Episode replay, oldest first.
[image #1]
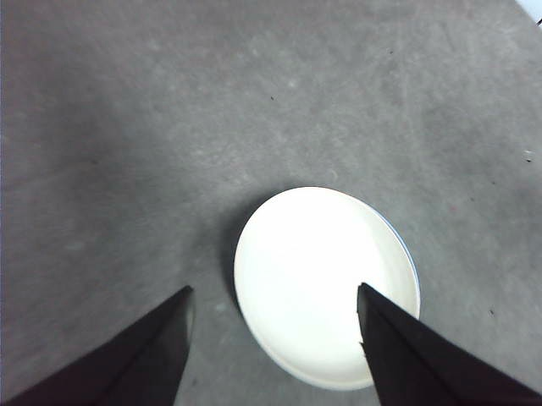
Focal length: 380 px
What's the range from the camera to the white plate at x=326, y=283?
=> 412 millimeters
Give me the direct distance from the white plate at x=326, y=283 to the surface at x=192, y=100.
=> 266 millimeters
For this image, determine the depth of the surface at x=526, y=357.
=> 447 millimeters
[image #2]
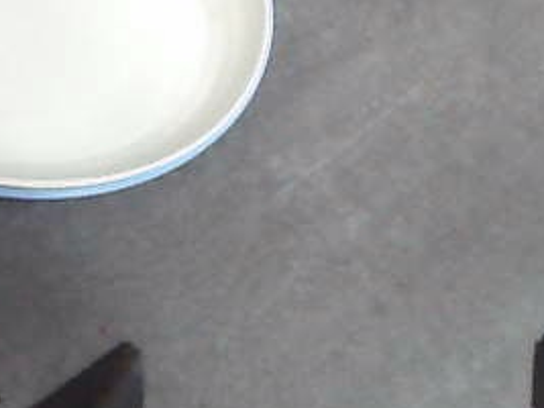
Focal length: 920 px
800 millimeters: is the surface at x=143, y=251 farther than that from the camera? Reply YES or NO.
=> NO
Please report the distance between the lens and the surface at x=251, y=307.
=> 384 millimeters
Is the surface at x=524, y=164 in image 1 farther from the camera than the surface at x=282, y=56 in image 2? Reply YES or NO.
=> YES
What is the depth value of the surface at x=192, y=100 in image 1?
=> 463 millimeters
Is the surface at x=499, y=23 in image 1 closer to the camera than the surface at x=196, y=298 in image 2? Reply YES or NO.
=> NO
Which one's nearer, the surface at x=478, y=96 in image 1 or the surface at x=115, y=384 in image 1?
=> the surface at x=115, y=384 in image 1
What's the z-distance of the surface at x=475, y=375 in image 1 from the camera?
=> 73 millimeters
